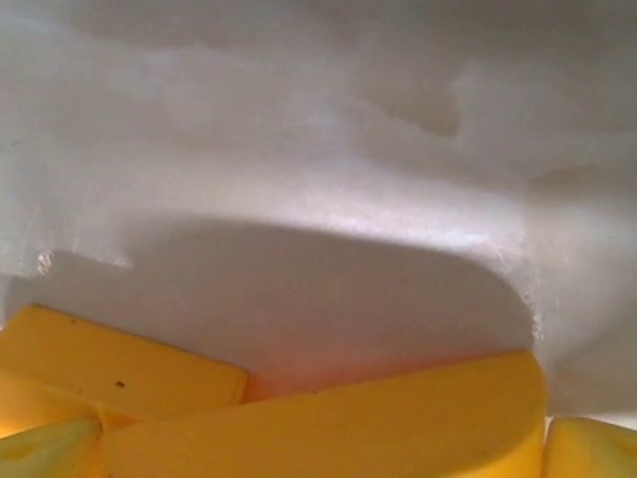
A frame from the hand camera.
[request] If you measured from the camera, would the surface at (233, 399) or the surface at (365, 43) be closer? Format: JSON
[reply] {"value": "surface at (365, 43)"}
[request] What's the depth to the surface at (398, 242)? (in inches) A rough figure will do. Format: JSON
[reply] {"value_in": 3}
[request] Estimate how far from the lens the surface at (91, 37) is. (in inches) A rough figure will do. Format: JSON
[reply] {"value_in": 3}
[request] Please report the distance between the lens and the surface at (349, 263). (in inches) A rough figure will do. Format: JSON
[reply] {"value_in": 4}
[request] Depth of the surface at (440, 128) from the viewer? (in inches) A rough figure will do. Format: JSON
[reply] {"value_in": 3}
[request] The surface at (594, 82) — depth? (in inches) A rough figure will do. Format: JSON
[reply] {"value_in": 3}
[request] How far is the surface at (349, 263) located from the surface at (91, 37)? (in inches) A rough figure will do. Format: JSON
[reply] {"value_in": 2}
